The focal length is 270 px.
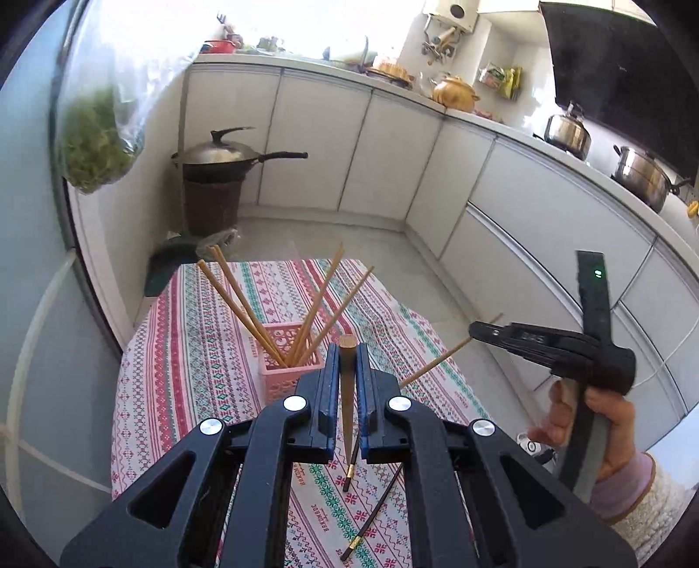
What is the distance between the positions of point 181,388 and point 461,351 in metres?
0.900

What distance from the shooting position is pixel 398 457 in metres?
0.066

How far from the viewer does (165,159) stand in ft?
2.491

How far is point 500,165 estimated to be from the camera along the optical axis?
2.764 feet

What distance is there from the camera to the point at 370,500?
0.890 feet

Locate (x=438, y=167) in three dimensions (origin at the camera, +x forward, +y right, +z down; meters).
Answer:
(1.190, 0.440, -0.580)

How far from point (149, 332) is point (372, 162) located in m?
1.165

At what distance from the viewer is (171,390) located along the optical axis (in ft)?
1.020

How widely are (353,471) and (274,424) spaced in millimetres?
318

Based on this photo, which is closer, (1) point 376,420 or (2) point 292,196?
(1) point 376,420

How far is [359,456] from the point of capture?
12.60 inches

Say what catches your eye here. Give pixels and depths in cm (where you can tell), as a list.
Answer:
- pink basket [283, 367]
- wooden chopstick [347, 393]: 12.1 cm
- bench [209, 331]: 41.1 cm

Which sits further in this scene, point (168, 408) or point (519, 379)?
point (519, 379)

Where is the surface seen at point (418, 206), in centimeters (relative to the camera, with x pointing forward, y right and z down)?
(136.0, 36.5, -42.1)

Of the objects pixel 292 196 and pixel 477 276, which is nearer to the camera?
pixel 477 276

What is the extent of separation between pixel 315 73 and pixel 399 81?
482 mm

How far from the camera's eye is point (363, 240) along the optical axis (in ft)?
4.475

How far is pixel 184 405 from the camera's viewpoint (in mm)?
303
